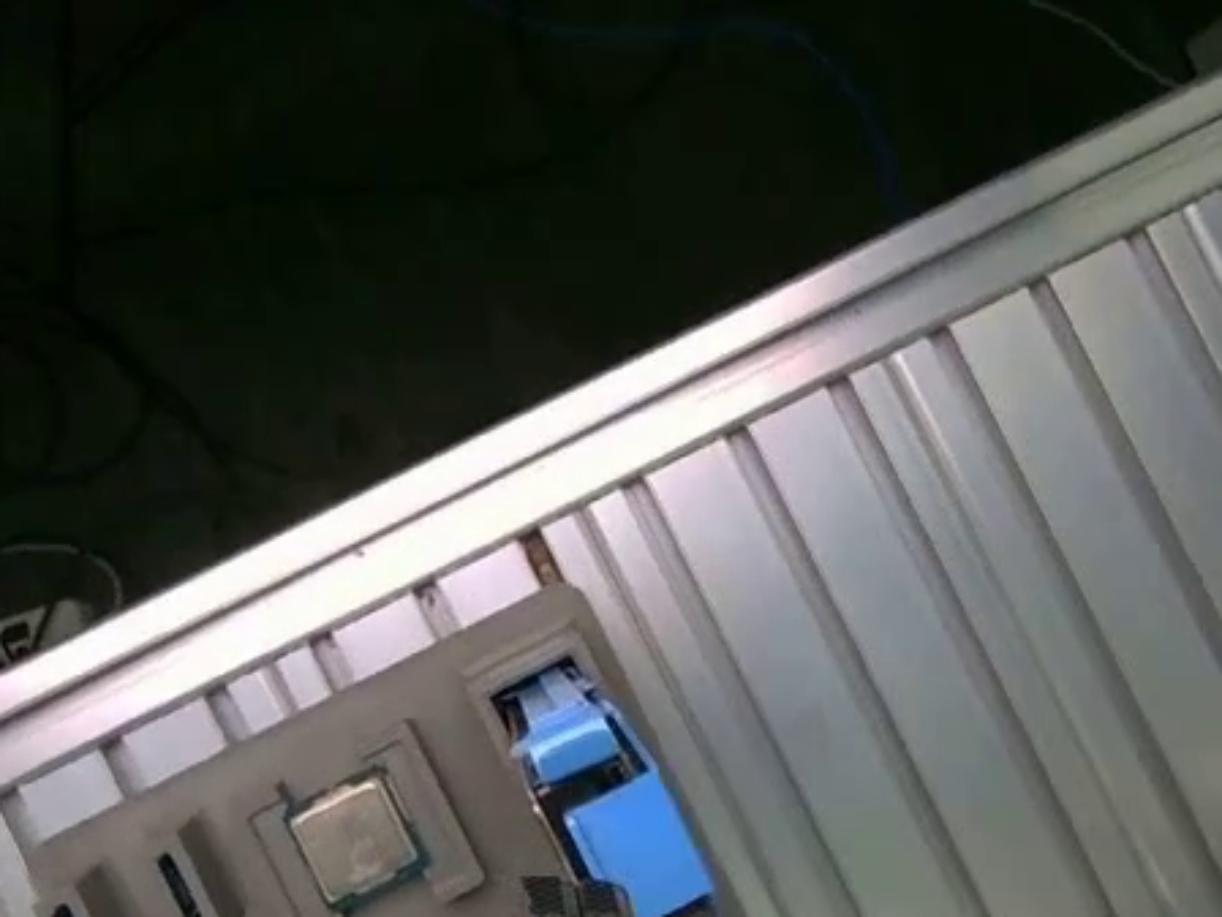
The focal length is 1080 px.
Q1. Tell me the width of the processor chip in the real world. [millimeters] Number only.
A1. 34

